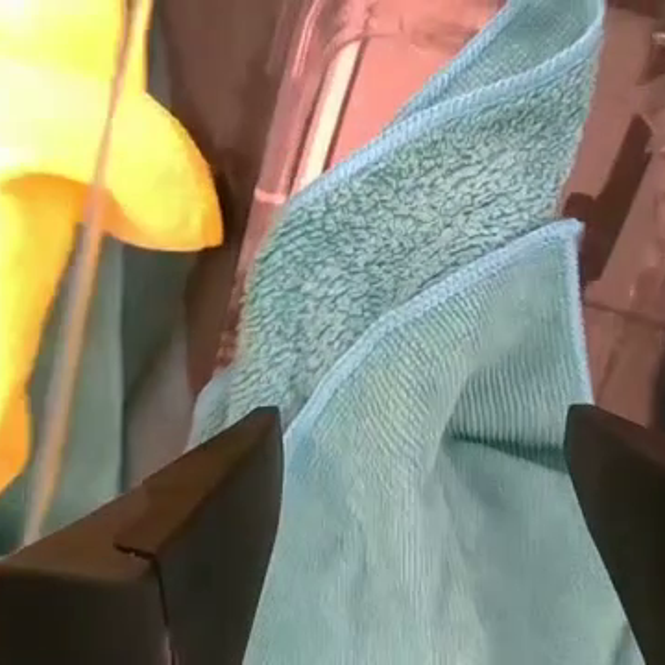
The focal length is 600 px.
fingertips to the teal towel at column 420, row 278 along approach axis: 65 millimeters
Cam-frame fingertip up/down to face the teal towel at column 420, row 278: up
